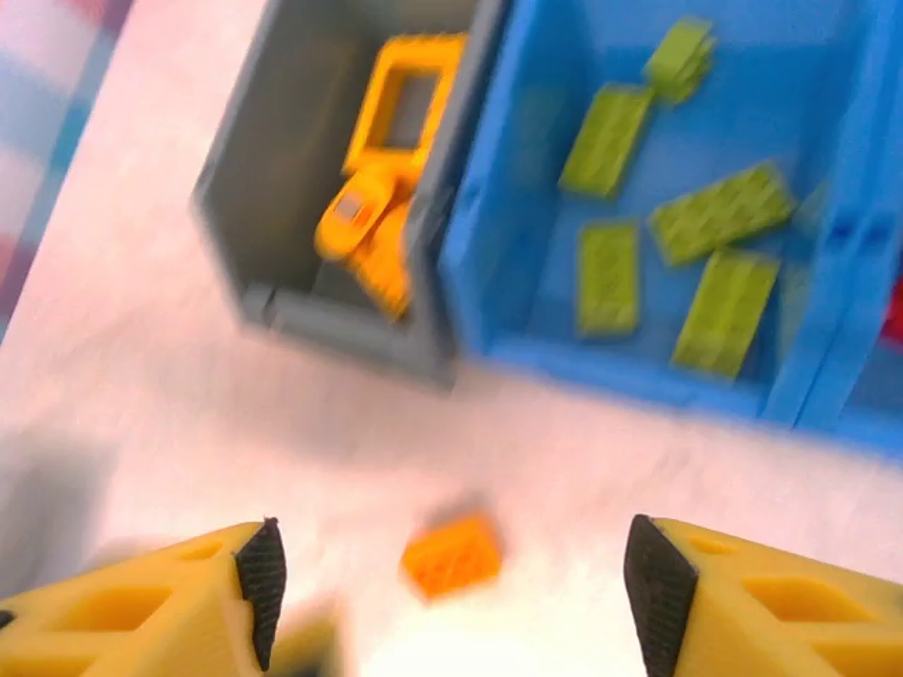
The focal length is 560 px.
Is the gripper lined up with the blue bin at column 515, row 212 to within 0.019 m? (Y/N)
N
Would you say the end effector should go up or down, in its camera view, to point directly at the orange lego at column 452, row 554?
Down
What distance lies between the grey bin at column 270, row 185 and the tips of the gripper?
0.310 m
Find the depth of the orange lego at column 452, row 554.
0.299 m
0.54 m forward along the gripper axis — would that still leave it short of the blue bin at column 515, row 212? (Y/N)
N
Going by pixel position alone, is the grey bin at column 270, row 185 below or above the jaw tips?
Above
